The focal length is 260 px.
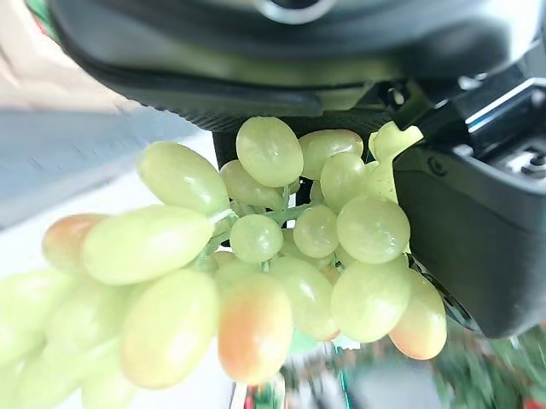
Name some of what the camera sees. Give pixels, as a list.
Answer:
- grapes (281, 256)

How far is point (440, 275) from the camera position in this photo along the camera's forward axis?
0.250ft

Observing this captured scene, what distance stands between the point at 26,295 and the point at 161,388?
4.7 cm

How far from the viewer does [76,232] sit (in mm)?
69

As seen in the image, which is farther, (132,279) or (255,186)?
(255,186)

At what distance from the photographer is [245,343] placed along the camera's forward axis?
66 mm

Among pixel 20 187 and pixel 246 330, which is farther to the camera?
pixel 20 187

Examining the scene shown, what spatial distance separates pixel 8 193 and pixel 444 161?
1.628 ft

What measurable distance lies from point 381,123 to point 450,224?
4.3 cm

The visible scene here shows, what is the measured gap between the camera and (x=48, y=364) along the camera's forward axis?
0.237ft

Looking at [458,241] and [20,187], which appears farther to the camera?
[20,187]

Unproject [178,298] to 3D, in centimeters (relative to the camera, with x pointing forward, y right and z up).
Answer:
(6.7, -2.8, -2.2)

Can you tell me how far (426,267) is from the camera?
0.08m

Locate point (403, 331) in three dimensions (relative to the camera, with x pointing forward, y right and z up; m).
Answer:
(0.088, 0.040, -0.041)

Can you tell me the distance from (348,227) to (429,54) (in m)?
0.04

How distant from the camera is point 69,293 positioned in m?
0.07

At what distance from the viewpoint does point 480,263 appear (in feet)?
0.20

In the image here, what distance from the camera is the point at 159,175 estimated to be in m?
0.08
